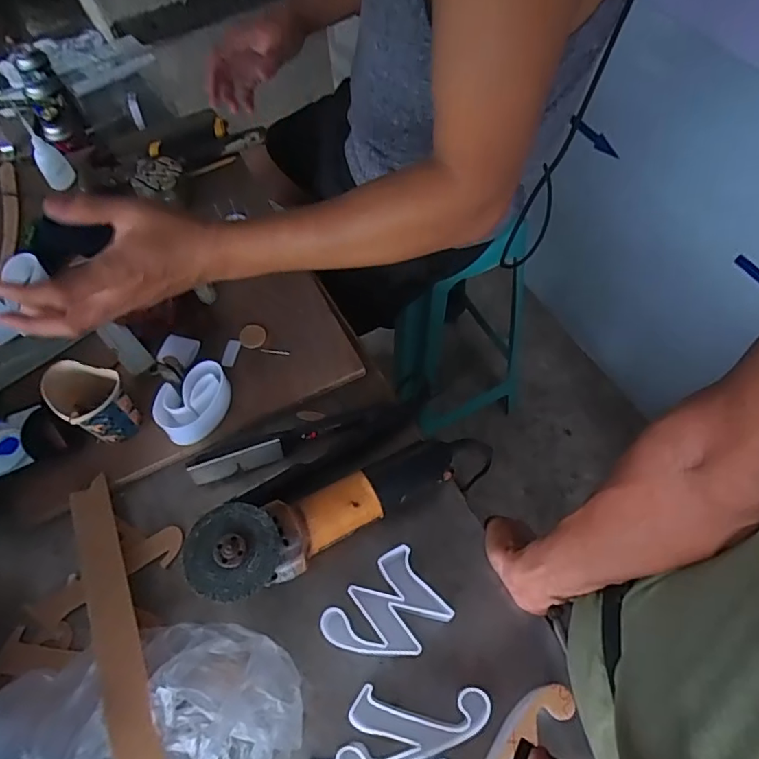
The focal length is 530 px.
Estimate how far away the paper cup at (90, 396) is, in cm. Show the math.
Endpoints: (44, 372), (140, 424)
Physical size ≈ 12.3 cm
Apparent size = sqrt((140 - 44)^2 + (424 - 372)^2) = 109 px
Distance = focal length * physical size / apparent size = 530 * 12.3 / 109 = 59.8 cm
